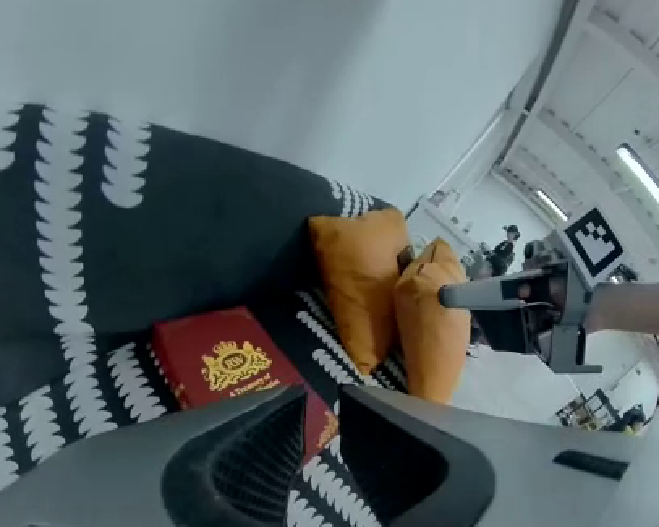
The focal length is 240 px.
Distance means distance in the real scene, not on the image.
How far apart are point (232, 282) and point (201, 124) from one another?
26.4cm

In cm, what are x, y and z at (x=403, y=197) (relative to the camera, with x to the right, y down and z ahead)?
(39.4, -35.2, 124.0)

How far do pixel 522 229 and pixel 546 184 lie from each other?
97.7 centimetres

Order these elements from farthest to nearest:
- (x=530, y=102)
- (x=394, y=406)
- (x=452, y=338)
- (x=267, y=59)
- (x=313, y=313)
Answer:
(x=530, y=102) > (x=313, y=313) > (x=452, y=338) > (x=267, y=59) > (x=394, y=406)

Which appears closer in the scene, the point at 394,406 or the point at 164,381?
the point at 394,406

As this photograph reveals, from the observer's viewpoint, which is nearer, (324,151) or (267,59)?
(267,59)

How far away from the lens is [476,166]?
3.255 metres

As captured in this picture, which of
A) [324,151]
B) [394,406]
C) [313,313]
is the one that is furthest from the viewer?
[313,313]

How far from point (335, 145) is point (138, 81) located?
0.420m

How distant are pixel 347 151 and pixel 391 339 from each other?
48.5 cm

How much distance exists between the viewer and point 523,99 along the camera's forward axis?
2.083 meters

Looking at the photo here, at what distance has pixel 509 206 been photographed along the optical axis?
413.0cm

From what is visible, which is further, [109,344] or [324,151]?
[324,151]

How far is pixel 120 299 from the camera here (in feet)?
0.794

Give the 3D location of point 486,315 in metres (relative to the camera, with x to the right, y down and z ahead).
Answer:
(0.184, 0.060, 0.255)

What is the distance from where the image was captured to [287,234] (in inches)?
19.14

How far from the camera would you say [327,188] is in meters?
0.561

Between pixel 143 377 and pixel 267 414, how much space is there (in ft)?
1.073

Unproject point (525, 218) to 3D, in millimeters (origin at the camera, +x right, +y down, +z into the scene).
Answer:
(3844, -895, 4029)

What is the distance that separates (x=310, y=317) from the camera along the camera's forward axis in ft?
1.997

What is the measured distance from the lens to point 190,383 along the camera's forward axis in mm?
267

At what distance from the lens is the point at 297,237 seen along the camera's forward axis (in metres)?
0.516

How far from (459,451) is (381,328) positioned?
51.9 centimetres
